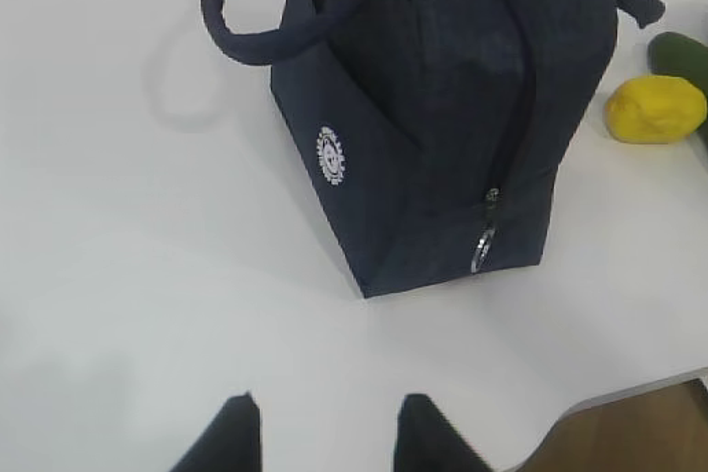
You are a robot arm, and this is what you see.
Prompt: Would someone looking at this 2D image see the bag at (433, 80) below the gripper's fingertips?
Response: no

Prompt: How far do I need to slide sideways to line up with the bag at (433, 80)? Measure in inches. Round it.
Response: right 2 inches

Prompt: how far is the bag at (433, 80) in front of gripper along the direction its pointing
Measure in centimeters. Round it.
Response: 23 centimeters

